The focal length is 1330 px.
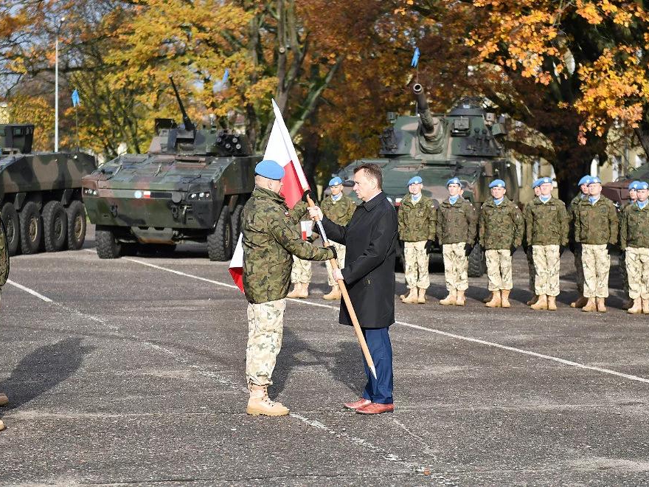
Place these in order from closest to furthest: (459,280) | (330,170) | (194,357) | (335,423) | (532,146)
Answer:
1. (335,423)
2. (194,357)
3. (459,280)
4. (532,146)
5. (330,170)

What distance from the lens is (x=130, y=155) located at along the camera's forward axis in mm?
24843

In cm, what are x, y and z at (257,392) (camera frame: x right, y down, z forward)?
(-44, 98, 877)

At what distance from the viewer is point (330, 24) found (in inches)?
1229

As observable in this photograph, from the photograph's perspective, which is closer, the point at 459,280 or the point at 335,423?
the point at 335,423

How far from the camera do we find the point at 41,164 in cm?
2578

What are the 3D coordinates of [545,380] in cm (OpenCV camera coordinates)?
(172, 107, 1034)

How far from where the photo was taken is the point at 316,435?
821 cm

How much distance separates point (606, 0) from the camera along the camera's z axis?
22564 mm

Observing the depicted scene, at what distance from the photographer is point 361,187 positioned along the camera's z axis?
900cm

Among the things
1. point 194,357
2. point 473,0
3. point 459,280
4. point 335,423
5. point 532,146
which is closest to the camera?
point 335,423

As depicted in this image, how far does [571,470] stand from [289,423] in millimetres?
2032

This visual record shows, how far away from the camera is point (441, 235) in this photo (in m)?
17.1

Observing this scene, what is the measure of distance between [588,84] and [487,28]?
217 centimetres

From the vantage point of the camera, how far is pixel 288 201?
31.2 feet

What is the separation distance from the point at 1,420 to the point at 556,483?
12.0 feet

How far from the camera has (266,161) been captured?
8.93 meters

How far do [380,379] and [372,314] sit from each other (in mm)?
436

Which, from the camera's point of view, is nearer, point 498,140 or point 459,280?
point 459,280

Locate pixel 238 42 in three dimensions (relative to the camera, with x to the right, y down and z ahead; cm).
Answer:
(-227, -532, 3531)

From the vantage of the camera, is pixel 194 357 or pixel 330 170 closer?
pixel 194 357

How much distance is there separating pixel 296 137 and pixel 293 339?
1056 inches

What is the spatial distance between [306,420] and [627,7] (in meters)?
16.2
